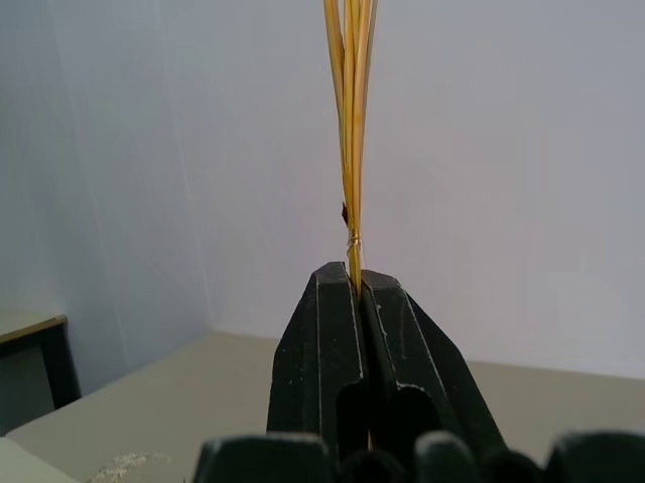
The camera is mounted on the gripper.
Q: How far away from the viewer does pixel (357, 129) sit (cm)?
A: Roughly 8.1 cm from the viewpoint.
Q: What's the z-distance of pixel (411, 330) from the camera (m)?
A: I'd estimate 0.067 m.
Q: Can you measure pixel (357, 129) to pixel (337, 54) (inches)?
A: I get 0.7 in.
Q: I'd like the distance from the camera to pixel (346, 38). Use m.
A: It's about 0.083 m away.
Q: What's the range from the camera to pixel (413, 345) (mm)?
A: 65 mm, roughly.
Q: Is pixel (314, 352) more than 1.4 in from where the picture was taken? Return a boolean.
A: True
